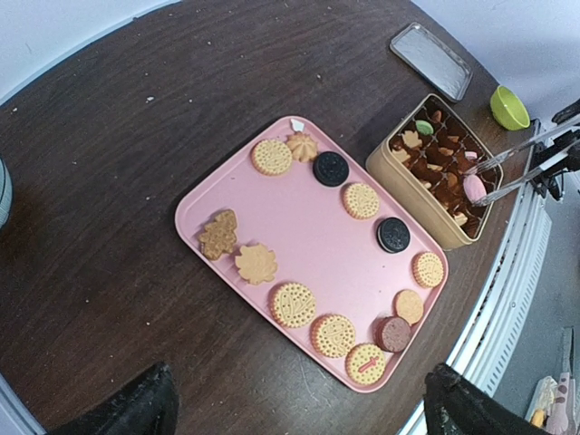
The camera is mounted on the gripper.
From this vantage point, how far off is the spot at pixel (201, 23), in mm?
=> Around 406 mm.
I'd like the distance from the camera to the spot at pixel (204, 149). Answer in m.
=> I'd say 0.345 m.
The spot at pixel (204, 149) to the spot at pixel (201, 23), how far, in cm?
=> Estimated: 25.2 cm.
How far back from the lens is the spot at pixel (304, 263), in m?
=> I'd say 0.337 m.
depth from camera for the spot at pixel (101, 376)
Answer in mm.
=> Close to 241 mm.
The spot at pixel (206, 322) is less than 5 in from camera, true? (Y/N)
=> N.
